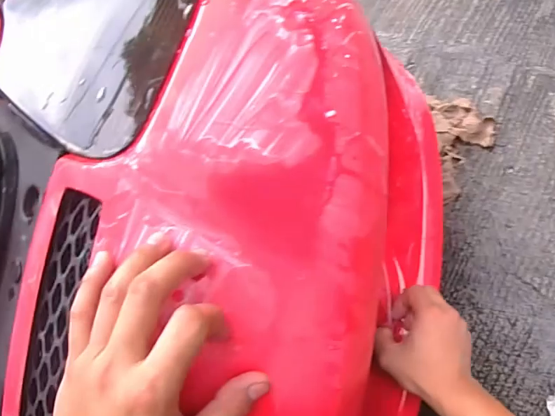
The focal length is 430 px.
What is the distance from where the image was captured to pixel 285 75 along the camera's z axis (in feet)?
1.06

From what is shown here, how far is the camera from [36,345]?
0.852 feet

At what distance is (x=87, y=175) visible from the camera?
283 mm

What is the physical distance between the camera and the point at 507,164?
693 millimetres

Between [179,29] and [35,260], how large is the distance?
8.34 inches

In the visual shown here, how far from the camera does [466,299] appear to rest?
2.164 feet

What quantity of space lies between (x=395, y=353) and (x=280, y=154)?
0.25m

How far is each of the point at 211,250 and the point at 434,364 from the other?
0.26m

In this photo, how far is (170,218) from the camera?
0.915 feet

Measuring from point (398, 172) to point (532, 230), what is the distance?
0.30m

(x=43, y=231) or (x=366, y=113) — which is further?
(x=366, y=113)

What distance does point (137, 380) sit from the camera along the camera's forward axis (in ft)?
0.66

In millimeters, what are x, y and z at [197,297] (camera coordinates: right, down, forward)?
(-52, 56, 268)

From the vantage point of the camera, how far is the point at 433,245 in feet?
1.65

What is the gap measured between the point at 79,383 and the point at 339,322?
0.17 m

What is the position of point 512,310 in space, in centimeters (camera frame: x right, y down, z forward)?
(37.5, 15.9, 60.4)

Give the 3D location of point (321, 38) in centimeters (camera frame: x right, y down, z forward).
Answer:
(3.2, -14.3, 34.2)

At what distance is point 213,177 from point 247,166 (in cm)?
2.4

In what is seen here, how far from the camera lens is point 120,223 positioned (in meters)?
0.27
